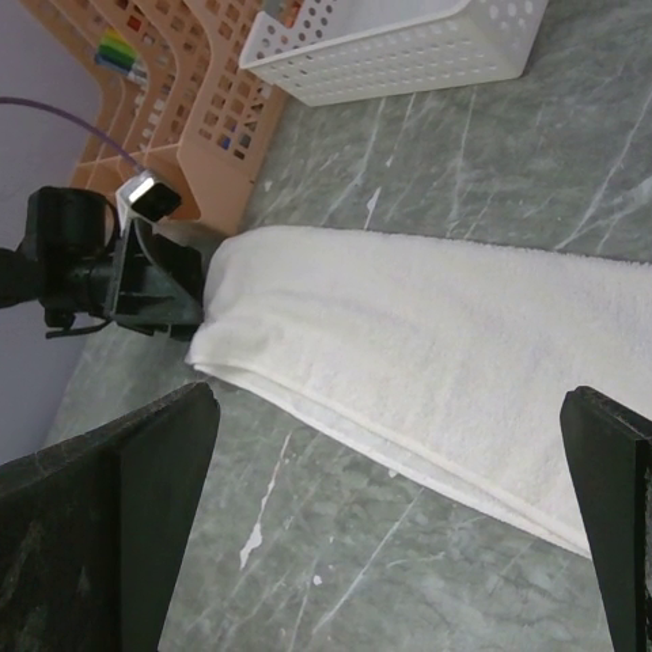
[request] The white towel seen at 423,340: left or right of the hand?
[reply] From what I can see, right.
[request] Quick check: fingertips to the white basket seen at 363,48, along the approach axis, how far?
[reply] 37.3 cm in the pointing direction.
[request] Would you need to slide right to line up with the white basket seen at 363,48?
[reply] No
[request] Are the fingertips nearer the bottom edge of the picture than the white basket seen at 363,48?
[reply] Yes.
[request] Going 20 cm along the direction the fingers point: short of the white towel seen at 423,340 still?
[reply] No
